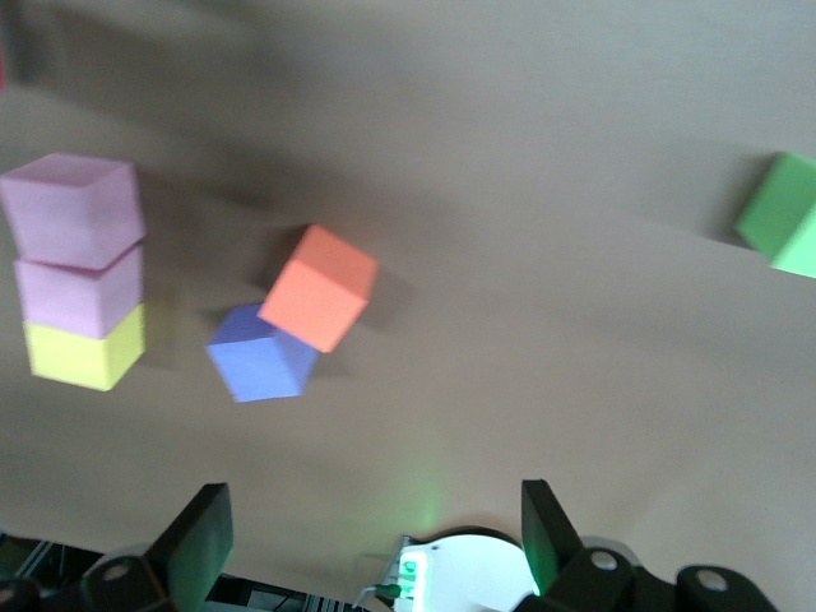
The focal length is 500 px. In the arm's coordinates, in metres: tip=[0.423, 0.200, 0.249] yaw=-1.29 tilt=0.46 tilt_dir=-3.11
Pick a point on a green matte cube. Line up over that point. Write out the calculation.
Green matte cube: pixel (778, 223)
Spot straight below the gripper: (431, 210)
Gap right in the image: about 0.232 m
Gap up in the image: about 0.011 m, ignoring height (the point only appears below the landing spot because of the viewpoint)
Image right, in the arm's axes = (cos(yaw), sin(yaw)) = (cos(-1.29), sin(-1.29)) = (0.277, -0.961)
Image up, in the arm's axes = (-sin(yaw), cos(yaw)) = (0.961, 0.277)
Move = gap right * image right + gap up * image up = 0.232 * (0.277, -0.961) + 0.011 * (0.961, 0.277) = (0.075, -0.220) m
New position = tip + move = (0.423, 0.200) + (0.075, -0.220) = (0.498, -0.020) m
Distance to move = sqrt(0.075^2 + (-0.220)^2) = 0.232 m
Lined up before moving (within 0.02 m)? 0.232 >= 0.02, so no
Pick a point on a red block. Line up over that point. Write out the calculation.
Red block: pixel (319, 296)
Spot straight below the gripper: (431, 210)
Gap right in the image: about -0.076 m
Gap up in the image: about -0.044 m
Image right, in the arm's axes = (cos(yaw), sin(yaw)) = (cos(-1.29), sin(-1.29)) = (0.277, -0.961)
Image up, in the arm's axes = (-sin(yaw), cos(yaw)) = (0.961, 0.277)
Move = gap right * image right + gap up * image up = -0.076 * (0.277, -0.961) + (-0.044) * (0.961, 0.277) = (-0.063, 0.061) m
New position = tip + move = (0.423, 0.200) + (-0.063, 0.061) = (0.360, 0.261) m
Distance to move = sqrt((-0.063)^2 + 0.061^2) = 0.088 m
Lined up before moving (within 0.02 m)? 0.088 >= 0.02, so no
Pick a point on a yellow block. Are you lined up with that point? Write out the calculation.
Yellow block: pixel (60, 356)
Spot straight below the gripper: (431, 210)
Gap right in the image: about -0.308 m
Gap up in the image: about -0.113 m
Image right, in the arm's axes = (cos(yaw), sin(yaw)) = (cos(-1.29), sin(-1.29)) = (0.277, -0.961)
Image up, in the arm's axes = (-sin(yaw), cos(yaw)) = (0.961, 0.277)
Move = gap right * image right + gap up * image up = -0.308 * (0.277, -0.961) + (-0.113) * (0.961, 0.277) = (-0.194, 0.265) m
New position = tip + move = (0.423, 0.200) + (-0.194, 0.265) = (0.229, 0.465) m
Distance to move = sqrt((-0.194)^2 + 0.265^2) = 0.328 m
Lined up (within 0.02 m)? 0.328 >= 0.02, so no
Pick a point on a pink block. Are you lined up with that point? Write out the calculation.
Pink block: pixel (72, 204)
Spot straight below the gripper: (431, 210)
Gap right in the image: about -0.242 m
Gap up in the image: about 0.022 m
Image right, in the arm's axes = (cos(yaw), sin(yaw)) = (cos(-1.29), sin(-1.29)) = (0.277, -0.961)
Image up, in the arm's axes = (-sin(yaw), cos(yaw)) = (0.961, 0.277)
Move = gap right * image right + gap up * image up = -0.242 * (0.277, -0.961) + 0.022 * (0.961, 0.277) = (-0.046, 0.239) m
New position = tip + move = (0.423, 0.200) + (-0.046, 0.239) = (0.377, 0.439) m
Distance to move = sqrt((-0.046)^2 + 0.239^2) = 0.243 m
Lined up (within 0.02 m)? 0.243 >= 0.02, so no
